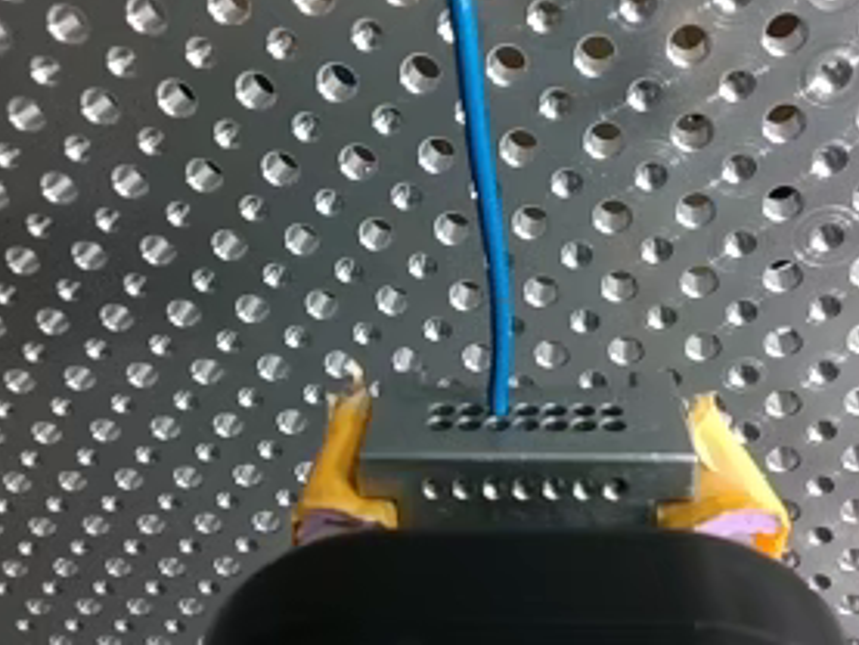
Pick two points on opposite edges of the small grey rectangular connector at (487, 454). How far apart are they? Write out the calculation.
True size ≈ 4.3 cm
Edges: (361, 454), (693, 454)
Size in pixels = 693 − 361 = 332 px
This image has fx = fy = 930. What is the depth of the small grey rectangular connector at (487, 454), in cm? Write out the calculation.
Depth = focal length × true size ÷ size in pixels = 930 × 4.3 ÷ 332 = 12.0 cm
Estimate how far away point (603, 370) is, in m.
0.253
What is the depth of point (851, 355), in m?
0.241
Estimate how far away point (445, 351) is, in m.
0.255
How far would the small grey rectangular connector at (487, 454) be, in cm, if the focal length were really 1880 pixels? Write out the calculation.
Depth = focal length × true size ÷ size in pixels = 1880 × 4.3 ÷ 332 = 24.3 cm
